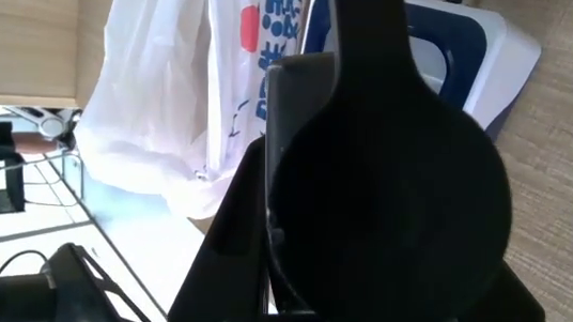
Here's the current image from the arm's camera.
Along the camera's viewing axis, the spot at pixel (62, 11) is 0.57m out.
The estimated depth of the spot at pixel (48, 182) from the camera is 2.75m.
Judging by eye, the spot at pixel (199, 139) is 0.36m from the camera.
The spot at pixel (80, 204) is more remote from the camera than the spot at pixel (123, 197) by 0.39m.
The spot at pixel (212, 205) lies at roughly 0.31m from the camera.
The distance from the camera to the spot at pixel (41, 240) comes out to 2.38m.
